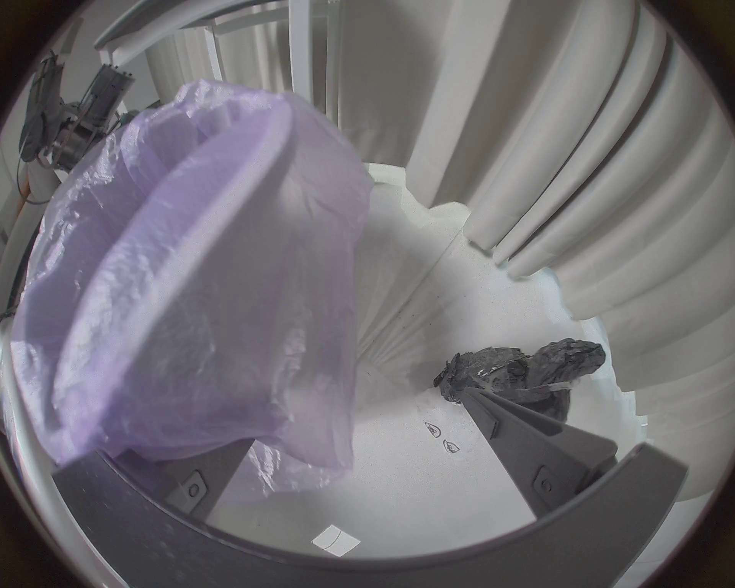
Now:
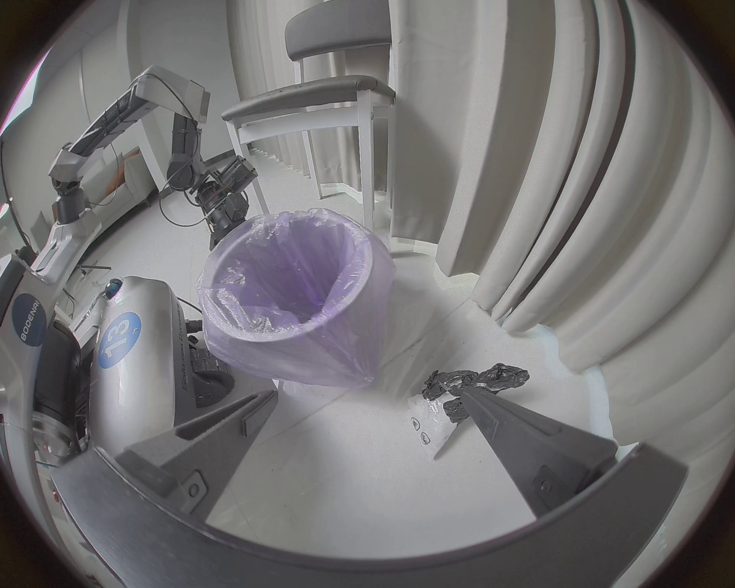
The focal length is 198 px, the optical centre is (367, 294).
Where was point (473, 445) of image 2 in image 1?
hidden
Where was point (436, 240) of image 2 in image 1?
[404, 162]
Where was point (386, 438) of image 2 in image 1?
[394, 453]
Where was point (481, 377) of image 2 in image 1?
[542, 363]
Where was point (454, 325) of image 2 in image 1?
[447, 273]
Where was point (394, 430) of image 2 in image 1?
[401, 440]
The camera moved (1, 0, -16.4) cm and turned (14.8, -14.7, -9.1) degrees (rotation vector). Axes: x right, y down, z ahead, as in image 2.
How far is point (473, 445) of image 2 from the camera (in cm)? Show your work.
Same point in image 1: hidden, so can't triangulate
Depth ≈ 28.2 cm
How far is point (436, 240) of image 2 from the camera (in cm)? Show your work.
Same point in image 1: (404, 162)
Lens distortion: too large to triangulate
Depth ≈ 57.5 cm
